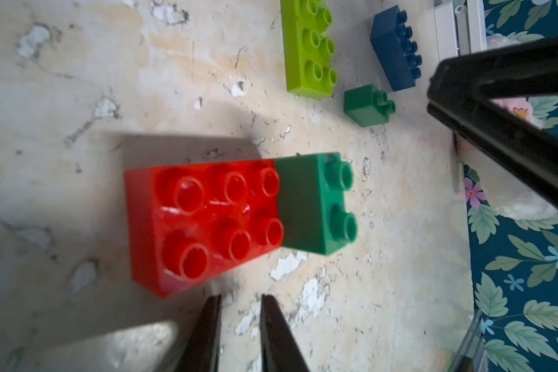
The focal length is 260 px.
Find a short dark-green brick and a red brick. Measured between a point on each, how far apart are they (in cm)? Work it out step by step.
Short dark-green brick: pixel (314, 204), depth ~ 9.2 cm
Red brick: pixel (202, 221), depth ~ 7.5 cm
Offset across the image ~ 3.7 cm
Depth offset = 9.2 - 7.5 = 1.7 cm
Total distance = sqrt(offset across the image**2 + depth offset**2) = sqrt(3.7**2 + 1.7**2) = 4.1 cm
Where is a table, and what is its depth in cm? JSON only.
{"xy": [44, 86], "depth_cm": 6.7}
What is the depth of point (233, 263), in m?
0.08
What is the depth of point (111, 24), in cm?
8.0
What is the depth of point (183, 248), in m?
0.07
